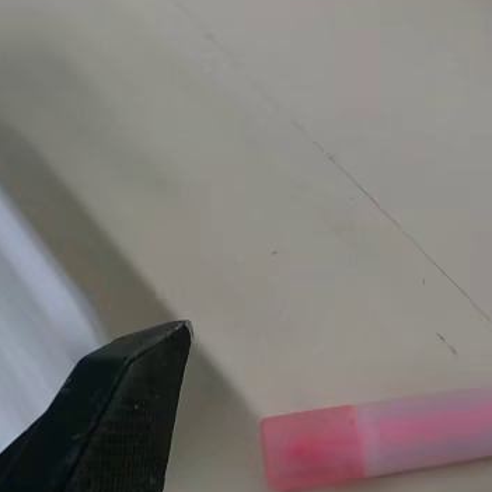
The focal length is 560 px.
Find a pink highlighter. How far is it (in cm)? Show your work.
Position in the image: (321, 447)
Endpoints: (406, 398), (418, 467)
Apparent size = √((418 − 406)² + (467 − 398)²) = 70 px
Physical size ≈ 2.6 cm
Distance = focal length × physical size ÷ apparent size = 560 × 2.6 ÷ 70 = 20.8 cm
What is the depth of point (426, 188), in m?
0.286
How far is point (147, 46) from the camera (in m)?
0.331
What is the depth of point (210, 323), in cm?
24.0
